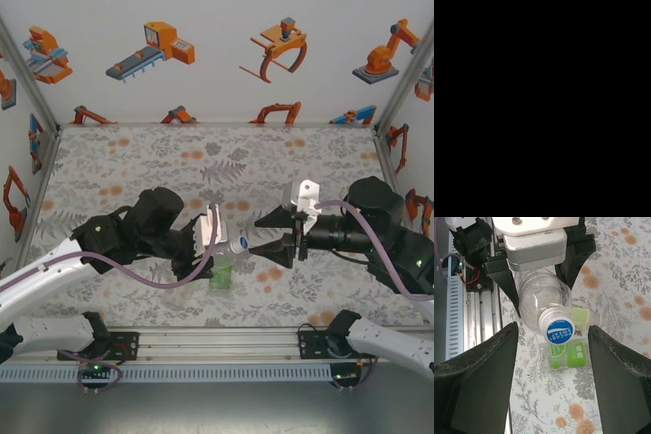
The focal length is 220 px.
Which side would I find the green-labelled bottle located at (568, 356) on relative to my fingers, left or right?
right
How far should you strafe to line up with the stiff cap located at (559, 330) in inches?
0.2 right
How far ahead of the fingertips is the green-labelled bottle located at (568, 356), measured along the gripper's pointing direction in inches? Digits only.
4.8
How far must the end effector move forward until its tips are level with the stiff cap located at (559, 330) in inches? Digits only.
0.9
